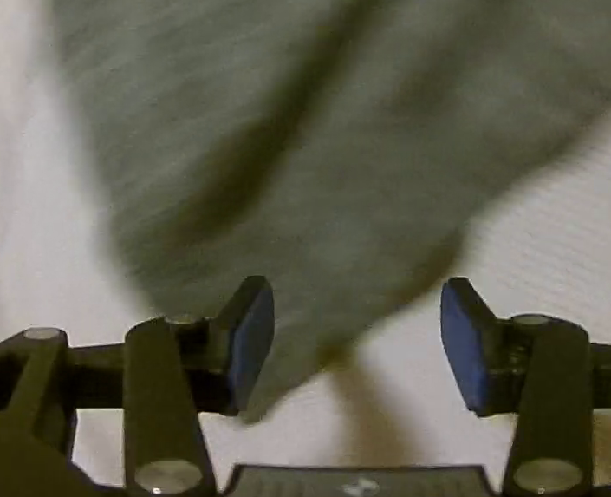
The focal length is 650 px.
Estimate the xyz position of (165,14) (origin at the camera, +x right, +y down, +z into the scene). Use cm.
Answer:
(-5.6, -8.9, 23.2)

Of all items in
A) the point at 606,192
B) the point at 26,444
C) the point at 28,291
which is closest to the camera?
the point at 26,444

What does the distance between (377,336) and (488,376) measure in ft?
0.26

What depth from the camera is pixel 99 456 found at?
0.664 ft

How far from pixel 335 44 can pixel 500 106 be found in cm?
5.8

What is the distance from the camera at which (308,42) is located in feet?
0.66

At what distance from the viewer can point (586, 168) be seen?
6.57 inches

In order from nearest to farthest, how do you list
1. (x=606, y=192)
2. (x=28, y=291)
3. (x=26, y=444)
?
1. (x=26, y=444)
2. (x=606, y=192)
3. (x=28, y=291)

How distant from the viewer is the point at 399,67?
0.19 meters

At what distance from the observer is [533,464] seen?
65 millimetres

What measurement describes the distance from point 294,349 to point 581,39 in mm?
127

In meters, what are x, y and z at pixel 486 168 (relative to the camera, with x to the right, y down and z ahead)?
(0.052, -0.022, 0.177)

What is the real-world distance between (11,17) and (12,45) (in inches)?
0.76

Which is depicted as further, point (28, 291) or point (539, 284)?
point (28, 291)

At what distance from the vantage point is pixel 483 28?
0.613ft

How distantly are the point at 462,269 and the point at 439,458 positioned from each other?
0.05m

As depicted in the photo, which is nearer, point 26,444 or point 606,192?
point 26,444

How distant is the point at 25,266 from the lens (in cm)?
23.5

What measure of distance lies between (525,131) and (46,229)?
0.18 meters

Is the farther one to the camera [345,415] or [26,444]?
[345,415]

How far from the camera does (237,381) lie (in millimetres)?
103

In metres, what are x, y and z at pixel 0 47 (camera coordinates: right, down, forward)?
(-0.153, -0.092, 0.277)

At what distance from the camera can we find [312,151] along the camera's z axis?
19.4 cm
